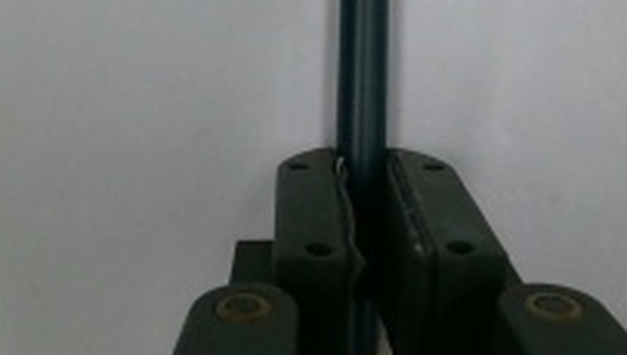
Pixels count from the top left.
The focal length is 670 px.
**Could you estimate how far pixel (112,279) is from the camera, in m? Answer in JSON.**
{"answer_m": 0.111}

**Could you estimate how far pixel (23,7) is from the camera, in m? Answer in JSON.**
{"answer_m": 0.103}

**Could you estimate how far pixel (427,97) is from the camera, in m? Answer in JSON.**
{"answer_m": 0.102}

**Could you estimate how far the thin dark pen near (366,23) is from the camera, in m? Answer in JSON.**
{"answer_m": 0.098}

